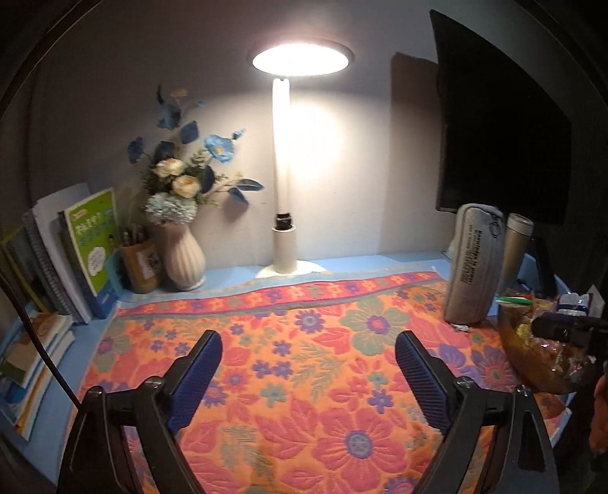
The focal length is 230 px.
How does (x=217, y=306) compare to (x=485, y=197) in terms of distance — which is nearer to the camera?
(x=217, y=306)

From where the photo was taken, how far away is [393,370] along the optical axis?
0.953 ft

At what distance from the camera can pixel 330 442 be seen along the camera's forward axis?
0.676 feet

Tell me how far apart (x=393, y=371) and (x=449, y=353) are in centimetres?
10.2

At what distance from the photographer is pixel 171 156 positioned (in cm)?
37.1

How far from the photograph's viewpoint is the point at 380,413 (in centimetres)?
23.4

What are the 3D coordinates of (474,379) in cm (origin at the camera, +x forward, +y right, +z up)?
(24.8, 24.6, -16.0)

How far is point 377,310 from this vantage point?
1.323 ft

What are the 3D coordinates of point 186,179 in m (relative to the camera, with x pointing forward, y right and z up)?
(0.372, -0.220, 0.166)

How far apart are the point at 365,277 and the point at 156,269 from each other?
0.482m

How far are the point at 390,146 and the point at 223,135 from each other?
38.1 cm

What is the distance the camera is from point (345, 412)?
9.47 inches

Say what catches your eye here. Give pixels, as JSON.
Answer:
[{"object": "bowl", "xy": [531, 365]}]

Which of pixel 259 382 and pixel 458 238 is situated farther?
pixel 458 238

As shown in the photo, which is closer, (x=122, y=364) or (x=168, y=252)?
(x=122, y=364)

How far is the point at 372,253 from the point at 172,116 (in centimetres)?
57.0

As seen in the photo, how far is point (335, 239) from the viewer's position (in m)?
0.581

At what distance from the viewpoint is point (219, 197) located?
0.486 m
